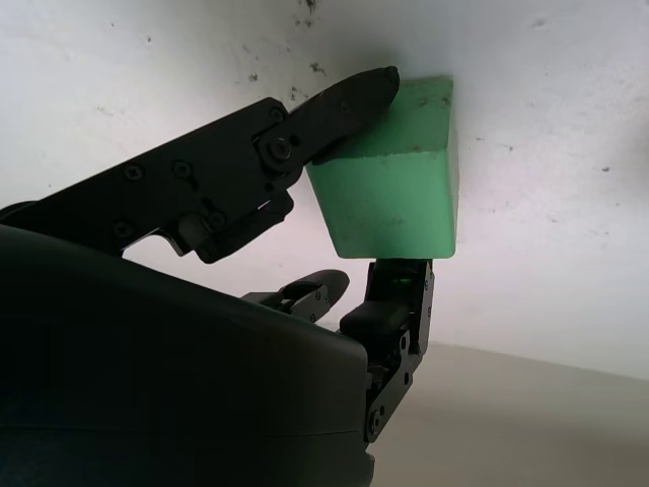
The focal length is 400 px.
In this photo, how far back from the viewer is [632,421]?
816mm

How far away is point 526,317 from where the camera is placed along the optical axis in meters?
0.446

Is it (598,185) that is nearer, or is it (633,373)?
(598,185)

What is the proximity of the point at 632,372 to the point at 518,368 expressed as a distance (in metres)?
0.165

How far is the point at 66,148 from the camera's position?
0.269 m

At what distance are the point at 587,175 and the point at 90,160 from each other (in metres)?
0.310

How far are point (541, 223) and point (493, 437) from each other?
2.431ft

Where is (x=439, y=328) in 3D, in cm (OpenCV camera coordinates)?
(14.9, 11.7, 56.0)

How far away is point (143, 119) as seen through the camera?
0.723ft

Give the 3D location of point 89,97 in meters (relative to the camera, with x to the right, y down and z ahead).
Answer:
(-0.130, -0.078, 0.211)

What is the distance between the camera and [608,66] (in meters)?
0.140

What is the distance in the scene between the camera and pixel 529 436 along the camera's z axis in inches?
32.83

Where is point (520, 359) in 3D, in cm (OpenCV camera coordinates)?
(31.3, 19.2, 66.2)

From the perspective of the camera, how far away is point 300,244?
0.356 m

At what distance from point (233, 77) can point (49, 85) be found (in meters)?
0.109

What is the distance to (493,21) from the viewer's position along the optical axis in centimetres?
13.2

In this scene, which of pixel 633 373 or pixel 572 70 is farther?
pixel 633 373

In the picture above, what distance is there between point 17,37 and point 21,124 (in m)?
0.091

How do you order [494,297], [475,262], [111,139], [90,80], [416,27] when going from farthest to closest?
[494,297]
[475,262]
[111,139]
[90,80]
[416,27]

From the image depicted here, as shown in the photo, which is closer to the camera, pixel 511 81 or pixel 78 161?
pixel 511 81

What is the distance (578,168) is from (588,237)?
84 millimetres

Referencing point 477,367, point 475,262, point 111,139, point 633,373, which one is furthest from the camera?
point 477,367

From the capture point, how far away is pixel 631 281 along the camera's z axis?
31.3 centimetres
